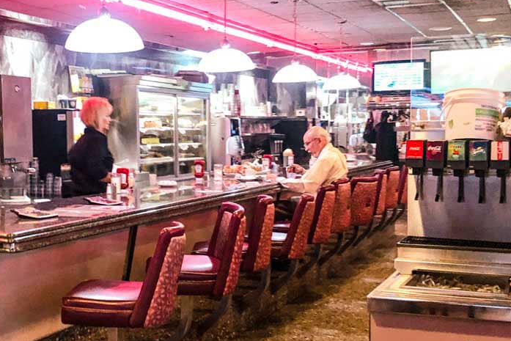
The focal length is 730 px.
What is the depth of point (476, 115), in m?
3.203
